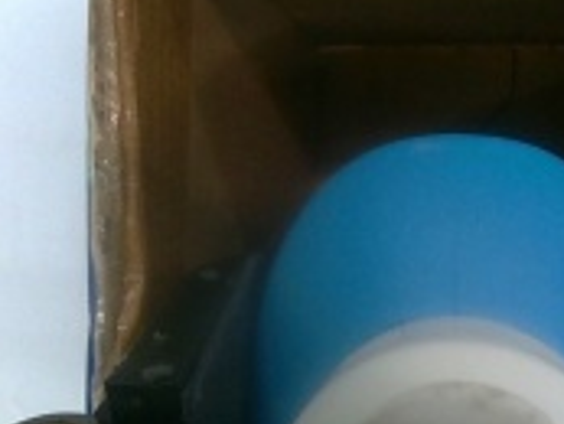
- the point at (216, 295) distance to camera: 9.0 cm
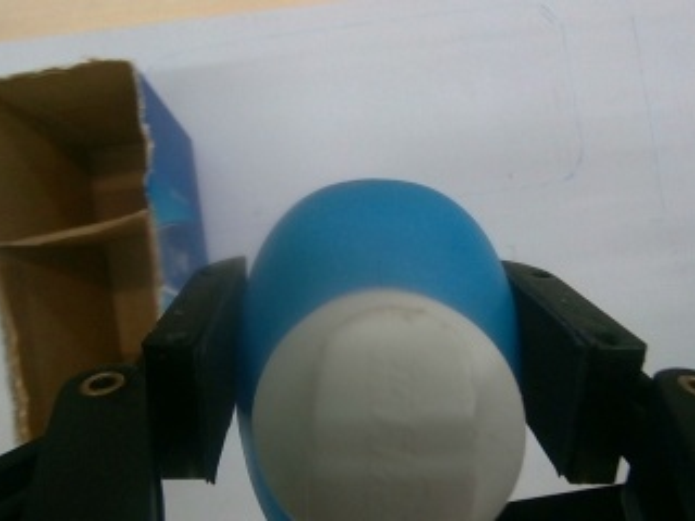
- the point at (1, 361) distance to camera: 42.6 cm
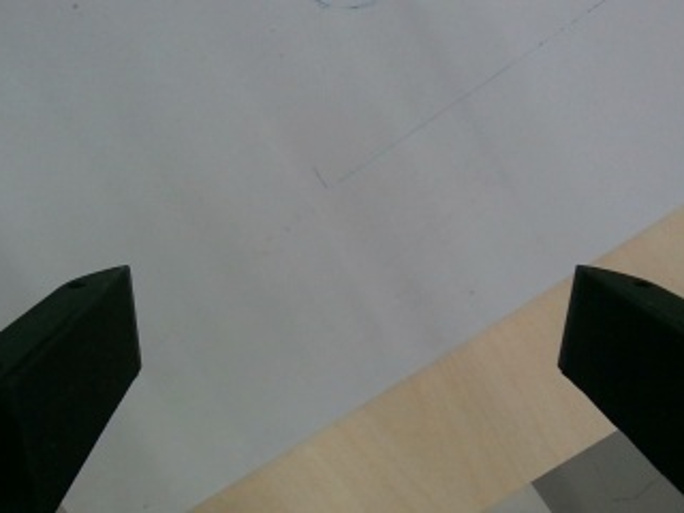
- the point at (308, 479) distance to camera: 30.1 cm
